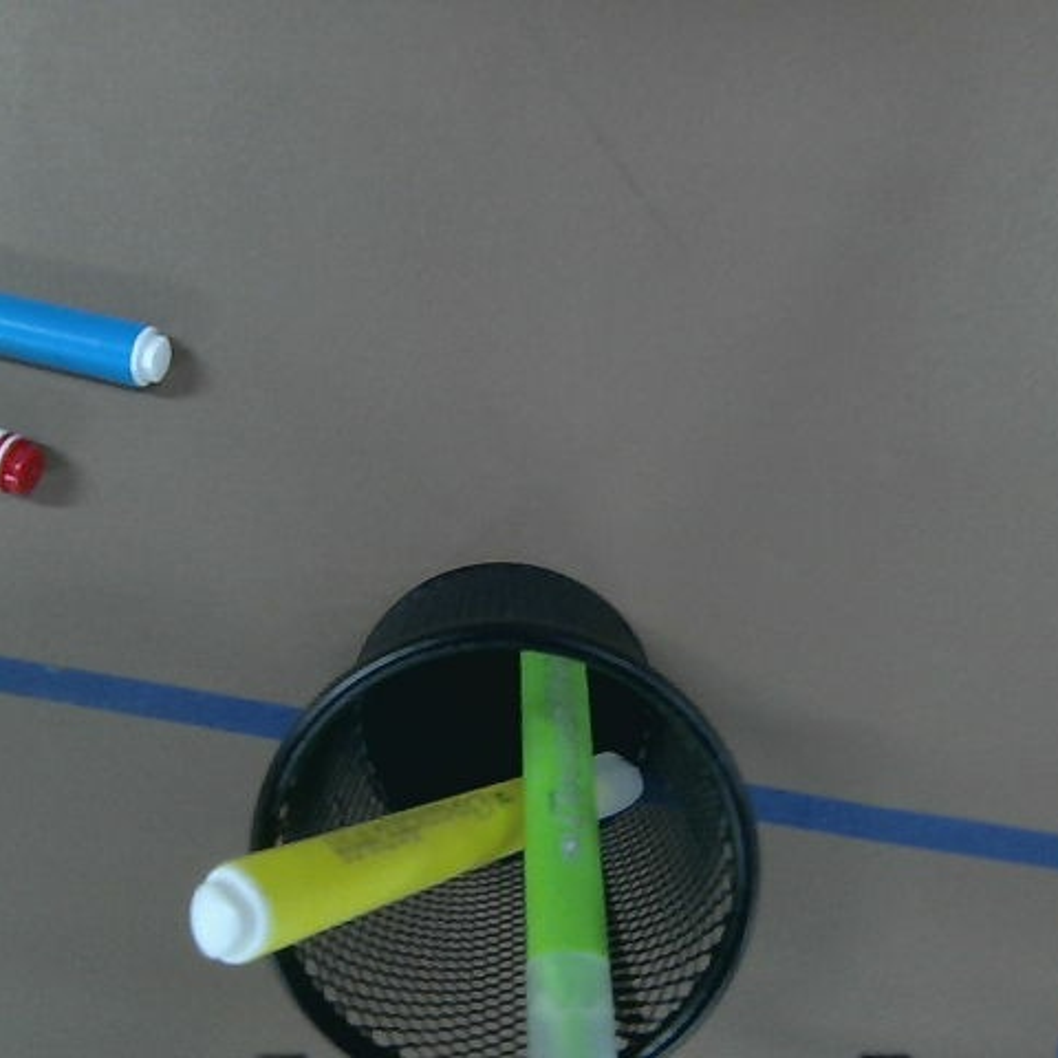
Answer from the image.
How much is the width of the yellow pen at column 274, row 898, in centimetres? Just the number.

1.5

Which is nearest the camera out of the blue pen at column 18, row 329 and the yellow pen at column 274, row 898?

yellow pen

